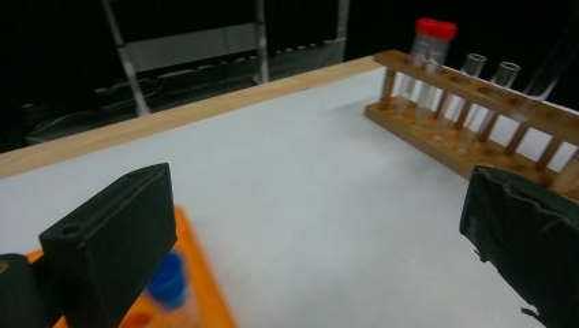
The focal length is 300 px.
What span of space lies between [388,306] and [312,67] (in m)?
2.137

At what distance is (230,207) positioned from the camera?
0.921 ft

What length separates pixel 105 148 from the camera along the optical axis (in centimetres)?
35.5

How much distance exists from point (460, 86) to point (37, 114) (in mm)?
2113

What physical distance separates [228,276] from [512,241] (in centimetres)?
19.6

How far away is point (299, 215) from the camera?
10.72 inches

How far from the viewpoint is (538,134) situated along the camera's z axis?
0.369 metres

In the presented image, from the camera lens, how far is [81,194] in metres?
0.294

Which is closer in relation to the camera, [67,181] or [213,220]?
[213,220]

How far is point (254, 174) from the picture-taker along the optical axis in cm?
31.7

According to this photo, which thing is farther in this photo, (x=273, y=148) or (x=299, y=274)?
(x=273, y=148)

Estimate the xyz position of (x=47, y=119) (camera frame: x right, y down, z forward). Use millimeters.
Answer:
(-1331, -248, 1614)

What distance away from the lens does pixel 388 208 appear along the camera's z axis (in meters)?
0.277

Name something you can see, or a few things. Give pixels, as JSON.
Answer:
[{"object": "wooden test-tube rack", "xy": [471, 119]}]

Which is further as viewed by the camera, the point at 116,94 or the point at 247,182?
the point at 116,94

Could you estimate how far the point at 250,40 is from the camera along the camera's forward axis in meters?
1.771

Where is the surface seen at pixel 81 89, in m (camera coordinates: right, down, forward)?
(-0.999, -0.361, 1.410)

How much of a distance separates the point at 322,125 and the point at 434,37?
16.1 cm
